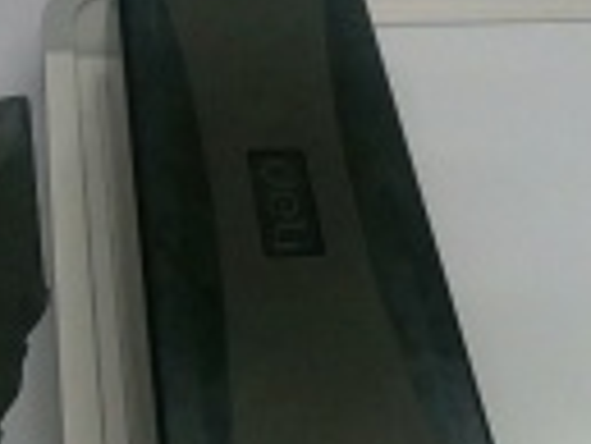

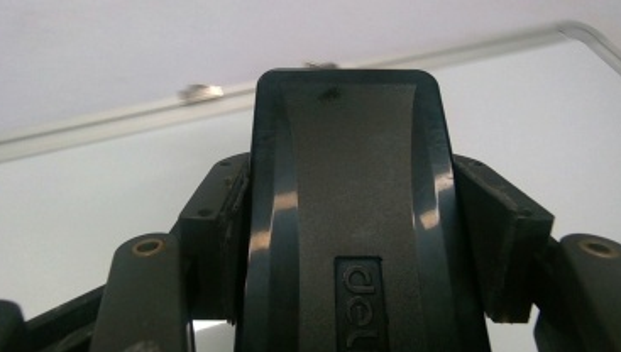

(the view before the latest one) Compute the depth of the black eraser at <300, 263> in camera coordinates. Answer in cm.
15.9

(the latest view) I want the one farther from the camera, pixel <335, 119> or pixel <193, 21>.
pixel <193, 21>

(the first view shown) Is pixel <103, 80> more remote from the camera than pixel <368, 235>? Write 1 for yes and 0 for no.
1

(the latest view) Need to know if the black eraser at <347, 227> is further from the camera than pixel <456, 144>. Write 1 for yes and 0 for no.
0

